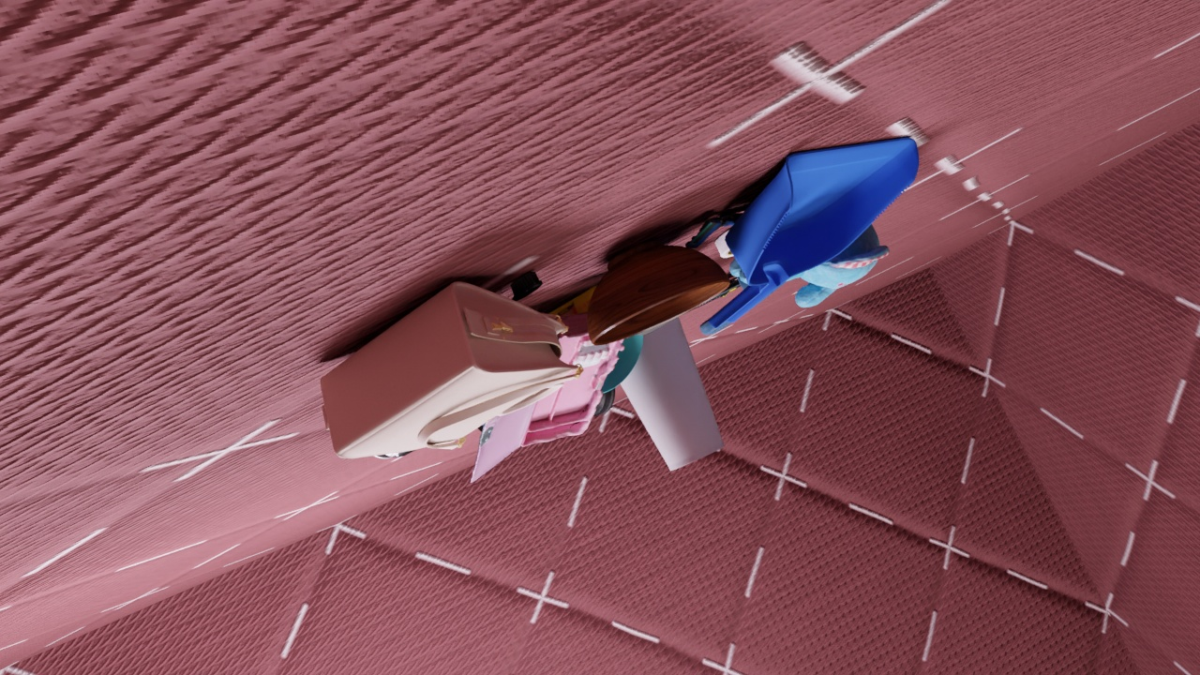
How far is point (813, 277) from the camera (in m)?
0.985
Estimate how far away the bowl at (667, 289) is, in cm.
84.3
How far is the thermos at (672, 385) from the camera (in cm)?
116.5
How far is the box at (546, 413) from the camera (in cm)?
97.2
